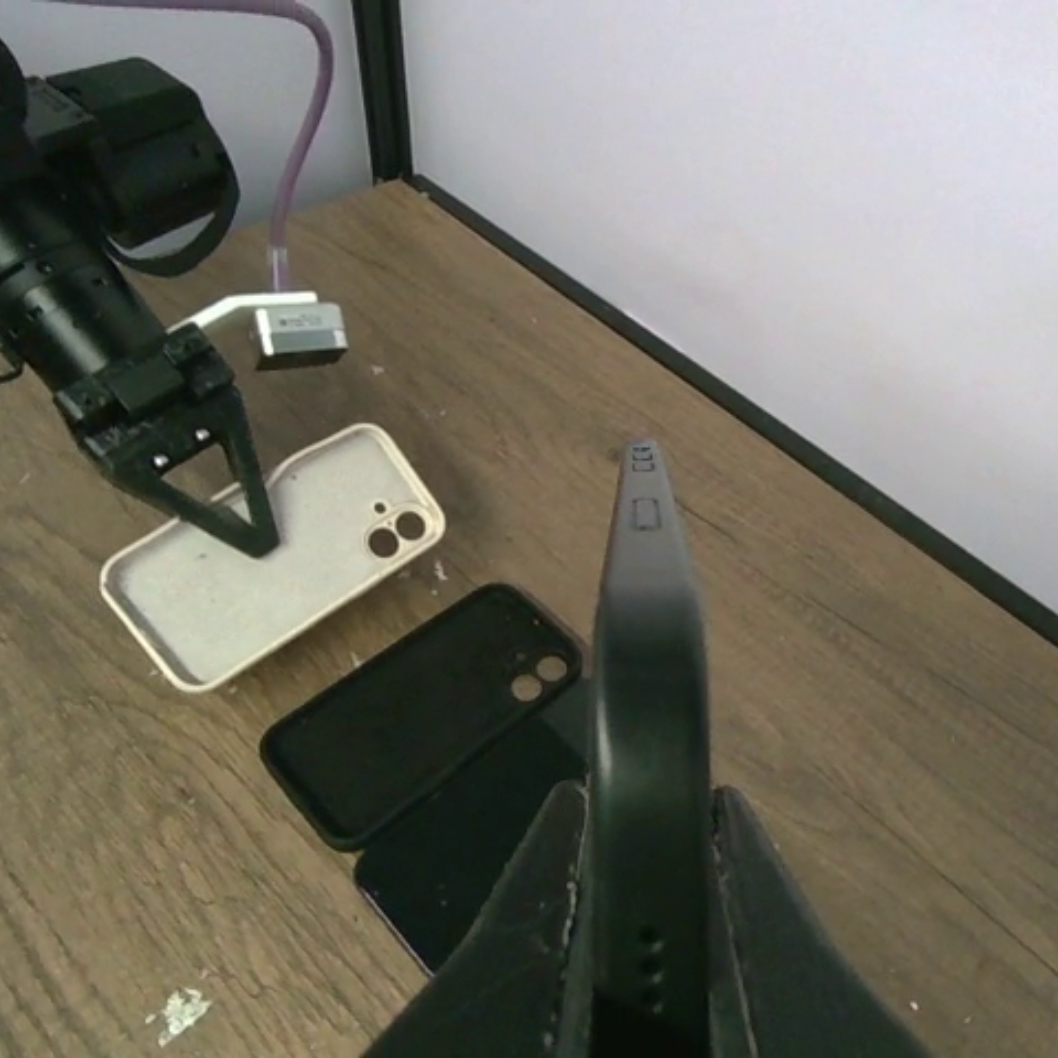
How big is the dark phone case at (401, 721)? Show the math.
True size ≈ 15.2 cm
Edges: (296, 803), (542, 613)
Size in the image = sqrt((542 - 296)^2 + (803 - 613)^2) = 311 px
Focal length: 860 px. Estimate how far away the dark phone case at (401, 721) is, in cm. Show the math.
Distance = focal length * true size / size in the image = 860 * 15.2 / 311 = 42.0 cm
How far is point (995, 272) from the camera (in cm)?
46.5
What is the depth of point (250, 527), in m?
0.411
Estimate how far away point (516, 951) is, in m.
0.062
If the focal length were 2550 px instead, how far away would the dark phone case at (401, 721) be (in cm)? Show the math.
Distance = focal length * true size / size in the image = 2550 * 15.2 / 311 = 124.6 cm
